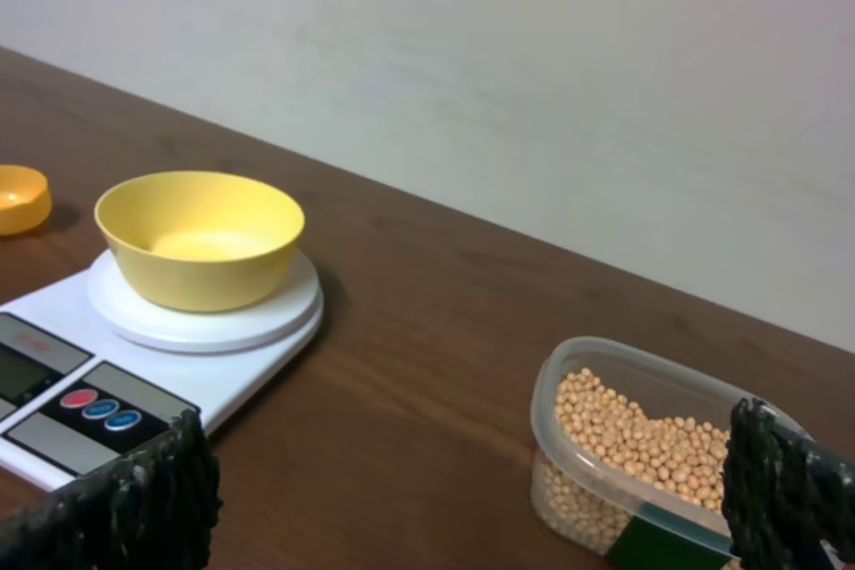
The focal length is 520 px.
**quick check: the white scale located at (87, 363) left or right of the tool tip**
left

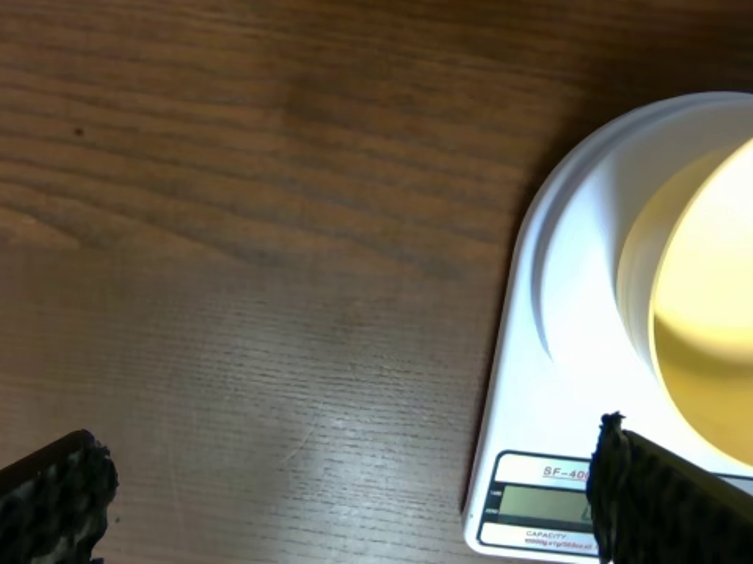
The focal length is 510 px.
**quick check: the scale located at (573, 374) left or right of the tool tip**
right

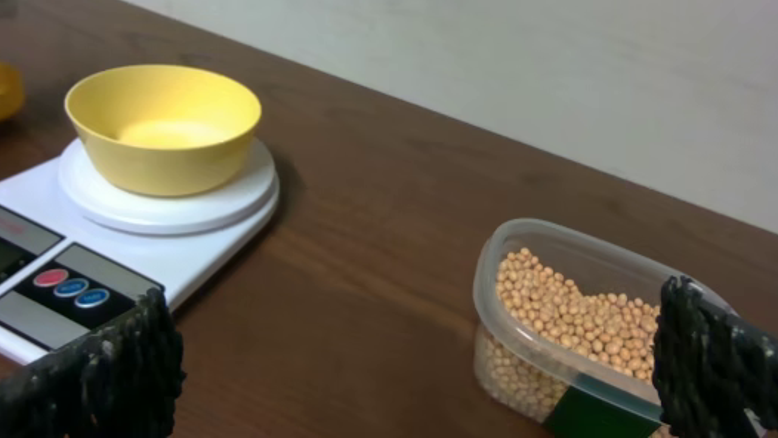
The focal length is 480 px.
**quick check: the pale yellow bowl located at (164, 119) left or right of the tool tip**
left

